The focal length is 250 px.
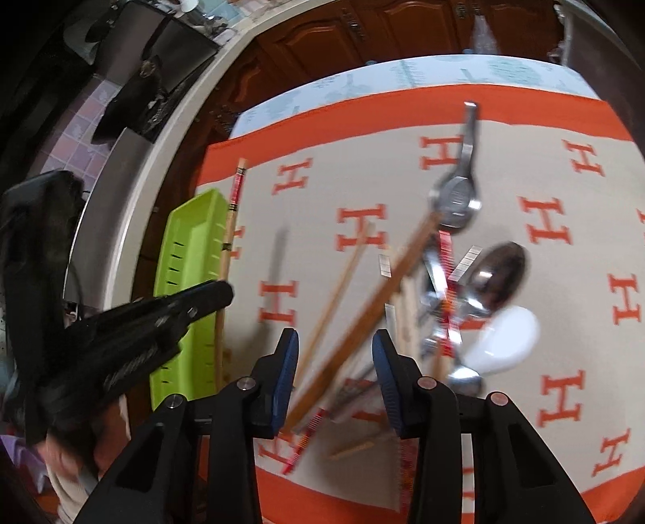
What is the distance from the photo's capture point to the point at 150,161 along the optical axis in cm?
34.6

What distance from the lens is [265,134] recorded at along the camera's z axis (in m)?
0.328

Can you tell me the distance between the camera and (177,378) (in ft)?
0.926

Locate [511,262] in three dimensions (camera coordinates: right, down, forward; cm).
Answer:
(12.3, -1.0, 13.9)

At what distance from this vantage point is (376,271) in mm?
207

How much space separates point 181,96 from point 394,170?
0.651 m

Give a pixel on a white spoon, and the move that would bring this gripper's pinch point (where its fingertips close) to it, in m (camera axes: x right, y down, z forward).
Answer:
[508,339], offset (0.122, 0.007, 0.009)

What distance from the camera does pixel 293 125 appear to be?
12.07 inches

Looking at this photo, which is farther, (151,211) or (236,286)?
(151,211)

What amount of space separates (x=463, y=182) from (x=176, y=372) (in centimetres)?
41.6

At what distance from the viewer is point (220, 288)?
14.2 cm

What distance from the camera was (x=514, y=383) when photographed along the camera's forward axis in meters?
0.137

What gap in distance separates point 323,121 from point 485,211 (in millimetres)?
233

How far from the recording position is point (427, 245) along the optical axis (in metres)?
0.180

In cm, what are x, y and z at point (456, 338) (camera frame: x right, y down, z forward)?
(8.7, 4.4, 15.6)

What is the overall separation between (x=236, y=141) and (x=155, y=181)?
0.173 meters

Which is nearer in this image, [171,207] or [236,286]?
[236,286]

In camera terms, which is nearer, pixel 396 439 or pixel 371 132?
pixel 396 439

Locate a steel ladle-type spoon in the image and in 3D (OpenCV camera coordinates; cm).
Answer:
[460,190], at (10.8, -7.5, 18.3)
